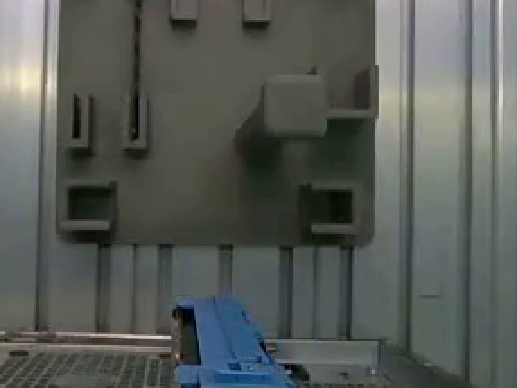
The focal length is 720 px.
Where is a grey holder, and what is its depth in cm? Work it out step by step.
Location: (218, 85)
Opposite edges: (58, 79), (377, 79)
Size in the image = 377 − 58 = 319 px
Real size ≈ 20.2 cm
Distance = focal length × real size / size in the image = 720 × 20.2 / 319 = 45.6 cm
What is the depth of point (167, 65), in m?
0.466
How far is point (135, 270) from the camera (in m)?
0.469
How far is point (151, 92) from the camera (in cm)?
46.5
